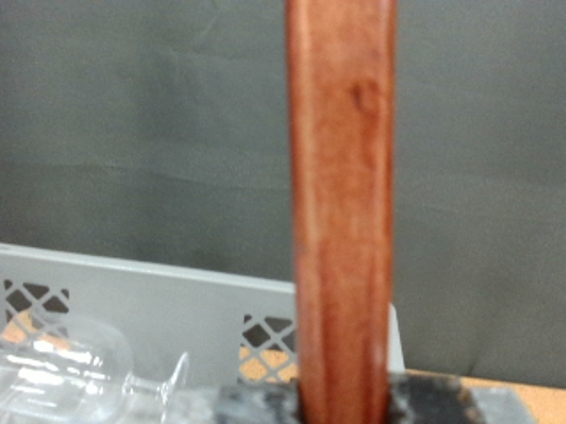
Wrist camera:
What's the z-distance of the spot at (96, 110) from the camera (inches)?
22.4 in
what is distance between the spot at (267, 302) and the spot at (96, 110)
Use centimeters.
28.5 cm
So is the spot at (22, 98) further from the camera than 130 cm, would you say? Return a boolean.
false
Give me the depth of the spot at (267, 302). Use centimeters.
45.2 cm
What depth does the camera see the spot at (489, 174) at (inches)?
22.1 in
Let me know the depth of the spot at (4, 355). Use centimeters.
49.3 cm
